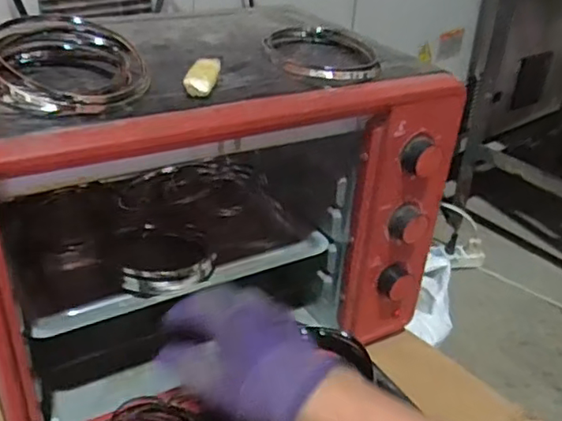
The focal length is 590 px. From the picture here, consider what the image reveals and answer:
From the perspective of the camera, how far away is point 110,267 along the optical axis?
0.585 m

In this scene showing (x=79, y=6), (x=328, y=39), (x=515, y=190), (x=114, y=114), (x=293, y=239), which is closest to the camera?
(x=114, y=114)

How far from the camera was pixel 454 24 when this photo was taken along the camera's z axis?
50.89 inches

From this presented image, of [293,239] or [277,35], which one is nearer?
[277,35]

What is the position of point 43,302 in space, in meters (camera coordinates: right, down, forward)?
(-0.221, 0.085, 0.549)

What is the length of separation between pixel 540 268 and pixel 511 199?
34.5cm

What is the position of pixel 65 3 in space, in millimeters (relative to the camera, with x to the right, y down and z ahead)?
(-265, -255, 728)

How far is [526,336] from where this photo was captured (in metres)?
1.232

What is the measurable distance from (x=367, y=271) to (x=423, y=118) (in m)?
0.170

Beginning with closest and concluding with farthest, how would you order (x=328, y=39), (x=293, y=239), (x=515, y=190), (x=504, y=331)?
(x=328, y=39)
(x=293, y=239)
(x=504, y=331)
(x=515, y=190)

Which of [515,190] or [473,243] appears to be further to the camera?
[515,190]

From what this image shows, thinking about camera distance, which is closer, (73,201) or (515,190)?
(73,201)

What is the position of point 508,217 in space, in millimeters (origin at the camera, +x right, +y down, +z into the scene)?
(612, 18, 1590)

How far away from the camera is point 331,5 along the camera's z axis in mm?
1054

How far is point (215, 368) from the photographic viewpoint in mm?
391

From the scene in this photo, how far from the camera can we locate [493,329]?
1.265 metres

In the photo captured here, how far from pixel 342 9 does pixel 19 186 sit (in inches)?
30.77

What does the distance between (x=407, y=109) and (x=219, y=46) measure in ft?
0.608

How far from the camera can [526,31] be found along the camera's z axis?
1.516 m

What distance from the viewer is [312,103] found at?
0.472 m

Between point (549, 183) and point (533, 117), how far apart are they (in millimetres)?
673

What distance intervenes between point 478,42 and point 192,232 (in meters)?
1.015

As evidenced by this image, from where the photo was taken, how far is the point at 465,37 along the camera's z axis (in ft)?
4.393
